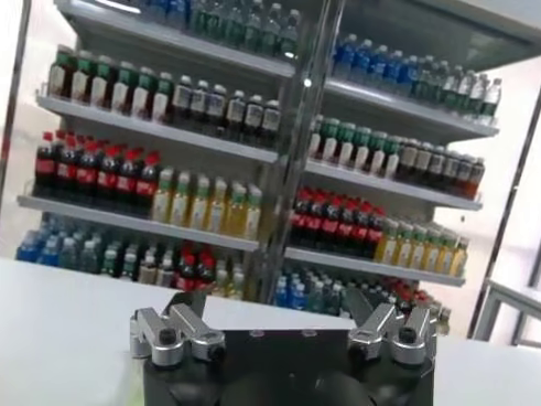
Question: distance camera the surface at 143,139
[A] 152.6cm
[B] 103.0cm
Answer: A

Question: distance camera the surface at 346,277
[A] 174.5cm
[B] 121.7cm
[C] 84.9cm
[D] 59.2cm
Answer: A

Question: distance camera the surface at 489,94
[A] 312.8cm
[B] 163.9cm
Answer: B

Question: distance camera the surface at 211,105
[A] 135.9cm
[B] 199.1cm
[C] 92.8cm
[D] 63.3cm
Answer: A

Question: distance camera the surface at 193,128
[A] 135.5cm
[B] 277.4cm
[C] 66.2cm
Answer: A

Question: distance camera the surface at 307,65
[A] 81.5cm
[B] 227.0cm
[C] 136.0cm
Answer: C

